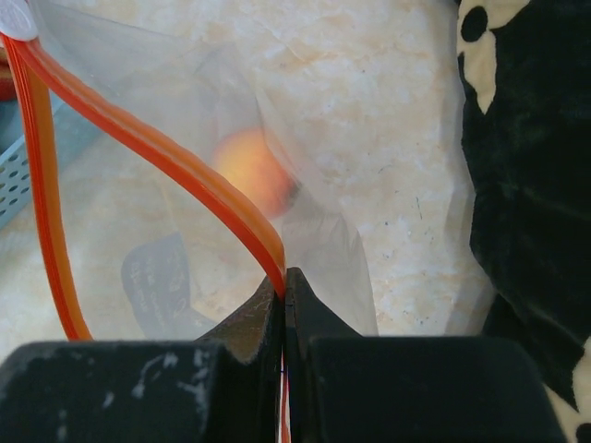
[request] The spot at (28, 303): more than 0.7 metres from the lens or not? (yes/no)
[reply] no
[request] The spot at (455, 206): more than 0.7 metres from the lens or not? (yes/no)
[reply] no
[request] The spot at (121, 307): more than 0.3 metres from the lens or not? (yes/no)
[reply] yes
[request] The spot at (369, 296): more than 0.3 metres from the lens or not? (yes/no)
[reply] yes
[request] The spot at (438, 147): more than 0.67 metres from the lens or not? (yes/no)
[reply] no
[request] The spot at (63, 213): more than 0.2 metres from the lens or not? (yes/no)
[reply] yes
